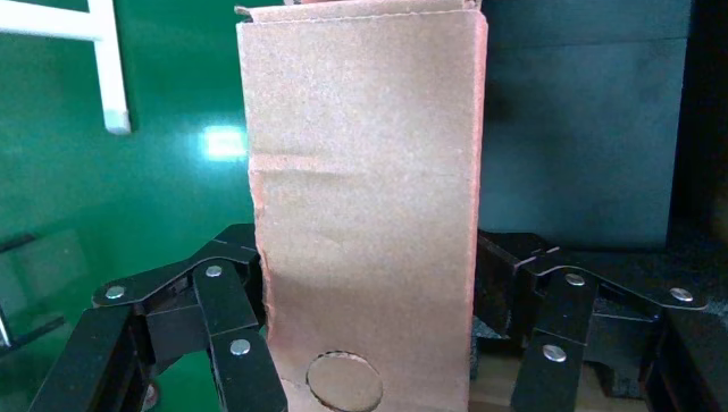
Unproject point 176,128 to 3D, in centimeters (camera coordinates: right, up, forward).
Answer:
(-49.2, 20.3, 125.8)

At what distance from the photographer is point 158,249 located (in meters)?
1.407

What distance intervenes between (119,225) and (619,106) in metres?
1.372

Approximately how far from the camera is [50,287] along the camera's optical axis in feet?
5.184

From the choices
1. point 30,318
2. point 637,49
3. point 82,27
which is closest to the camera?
point 637,49

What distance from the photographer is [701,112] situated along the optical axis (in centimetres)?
46.8

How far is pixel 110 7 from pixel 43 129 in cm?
45.0

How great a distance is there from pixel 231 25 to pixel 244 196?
0.428 metres

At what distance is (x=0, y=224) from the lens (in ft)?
5.055

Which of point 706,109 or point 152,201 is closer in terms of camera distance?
point 706,109

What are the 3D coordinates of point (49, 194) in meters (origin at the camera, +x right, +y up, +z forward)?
(-0.966, 0.034, 1.442)

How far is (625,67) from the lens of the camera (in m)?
0.407

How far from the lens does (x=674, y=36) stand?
1.287 feet

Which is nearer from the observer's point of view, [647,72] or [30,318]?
[647,72]

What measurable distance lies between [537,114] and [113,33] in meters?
1.153

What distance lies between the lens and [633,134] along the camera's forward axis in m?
0.423

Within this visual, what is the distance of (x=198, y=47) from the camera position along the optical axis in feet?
3.830

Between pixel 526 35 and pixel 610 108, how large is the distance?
9.2 centimetres

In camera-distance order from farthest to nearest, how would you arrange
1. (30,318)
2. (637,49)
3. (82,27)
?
1. (30,318)
2. (82,27)
3. (637,49)

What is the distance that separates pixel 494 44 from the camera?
1.384 ft

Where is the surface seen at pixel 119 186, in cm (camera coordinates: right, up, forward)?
(-70.2, 5.5, 136.7)

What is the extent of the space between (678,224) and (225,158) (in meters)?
1.018

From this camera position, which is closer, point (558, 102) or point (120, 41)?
point (558, 102)
